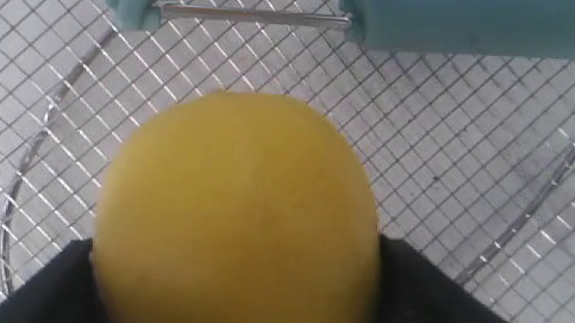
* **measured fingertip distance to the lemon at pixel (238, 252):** 2.8 cm
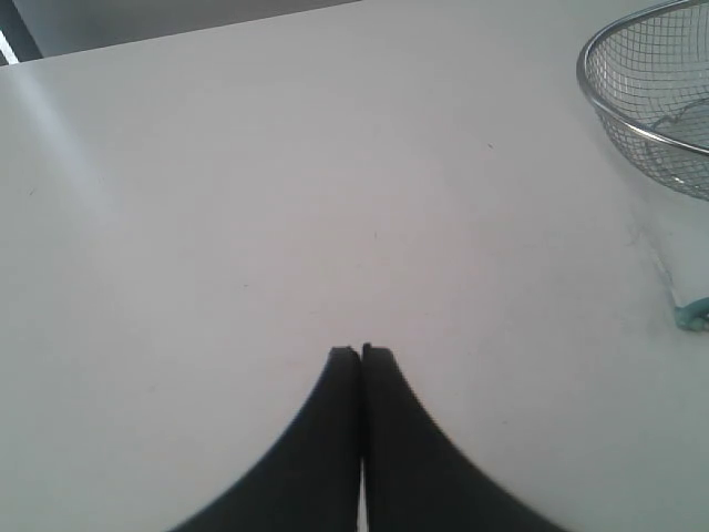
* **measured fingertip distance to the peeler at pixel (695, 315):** 22.3 cm
